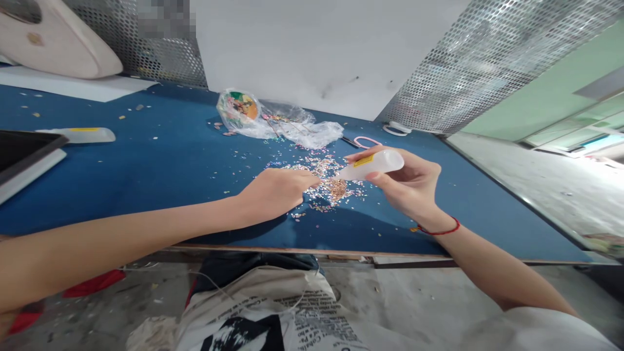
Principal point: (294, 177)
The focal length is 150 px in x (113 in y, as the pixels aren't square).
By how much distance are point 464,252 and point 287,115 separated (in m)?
0.543

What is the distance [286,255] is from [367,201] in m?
0.299

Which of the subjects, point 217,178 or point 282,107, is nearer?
point 217,178

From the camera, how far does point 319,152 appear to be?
1.225 feet

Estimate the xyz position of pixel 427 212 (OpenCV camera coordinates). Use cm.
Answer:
(15.6, 5.4, 18.2)

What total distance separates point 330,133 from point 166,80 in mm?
587

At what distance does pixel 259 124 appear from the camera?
1.300 ft

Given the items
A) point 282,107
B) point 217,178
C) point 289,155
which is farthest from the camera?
point 282,107

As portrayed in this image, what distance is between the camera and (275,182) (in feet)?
0.576

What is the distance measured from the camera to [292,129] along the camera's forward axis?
0.424 m

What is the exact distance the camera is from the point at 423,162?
0.537ft

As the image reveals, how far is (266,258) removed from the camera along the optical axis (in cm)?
40.2

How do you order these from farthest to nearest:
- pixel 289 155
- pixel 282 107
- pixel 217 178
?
pixel 282 107, pixel 289 155, pixel 217 178

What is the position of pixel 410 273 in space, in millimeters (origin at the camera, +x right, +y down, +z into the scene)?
(799, 879, 1065)

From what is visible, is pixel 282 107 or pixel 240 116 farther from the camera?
pixel 282 107

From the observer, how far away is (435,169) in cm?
16.7

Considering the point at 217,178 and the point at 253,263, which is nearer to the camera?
the point at 217,178

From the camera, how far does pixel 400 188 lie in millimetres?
166

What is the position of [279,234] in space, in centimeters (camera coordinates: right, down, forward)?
(-2.0, 10.2, 20.8)

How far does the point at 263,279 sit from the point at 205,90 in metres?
0.745

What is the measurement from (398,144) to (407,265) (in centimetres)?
121.7

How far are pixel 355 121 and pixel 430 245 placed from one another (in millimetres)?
542

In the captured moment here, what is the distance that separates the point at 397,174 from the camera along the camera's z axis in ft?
0.643
